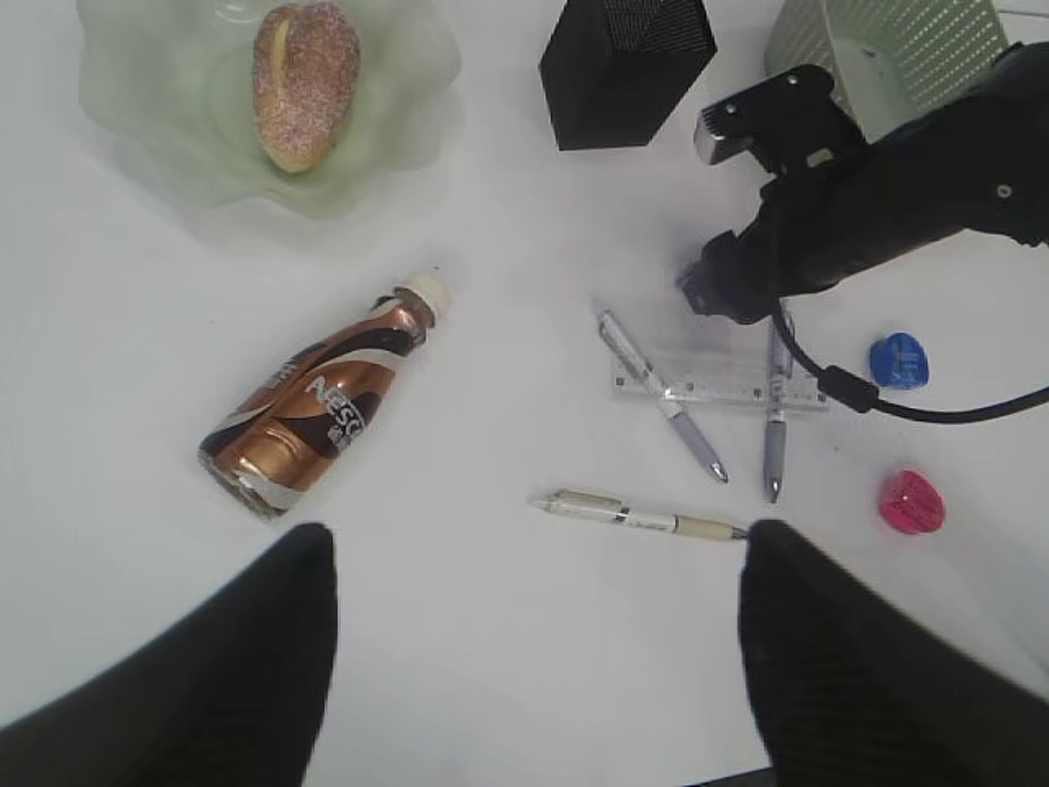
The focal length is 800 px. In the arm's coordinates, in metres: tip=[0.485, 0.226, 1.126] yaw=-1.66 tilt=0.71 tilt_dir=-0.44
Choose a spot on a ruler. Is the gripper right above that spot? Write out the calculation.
Ruler: at (722, 392)
Going straight down, the gripper lands at: (350, 601)
Error right in the image: about 0.237 m
Error up in the image: about 0.138 m
Image right, in the arm's axes = (cos(yaw), sin(yaw)) = (cos(-1.66), sin(-1.66)) = (-0.089, -0.996)
Image up, in the arm's axes = (-sin(yaw), cos(yaw)) = (0.996, -0.089)
Move = error right * image right + error up * image up = 0.237 * (-0.089, -0.996) + 0.138 * (0.996, -0.089) = (0.116, -0.248) m
Goal = tip + move = (0.485, 0.226) + (0.116, -0.248) = (0.601, -0.022) m
Length of the move = sqrt(0.116^2 + (-0.248)^2) = 0.274 m
Lined up (within 0.02 m)? 0.274 >= 0.02, so no
